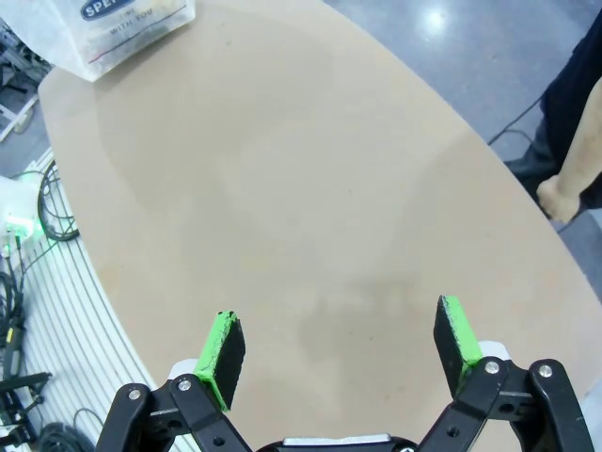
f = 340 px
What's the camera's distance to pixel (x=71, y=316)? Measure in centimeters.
52.2 centimeters
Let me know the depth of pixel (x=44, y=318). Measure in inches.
21.1 inches
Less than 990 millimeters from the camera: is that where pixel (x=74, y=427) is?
Yep
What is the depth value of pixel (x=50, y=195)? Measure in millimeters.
599 millimeters
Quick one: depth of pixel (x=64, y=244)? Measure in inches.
22.3 inches
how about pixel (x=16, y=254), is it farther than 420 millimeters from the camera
Yep
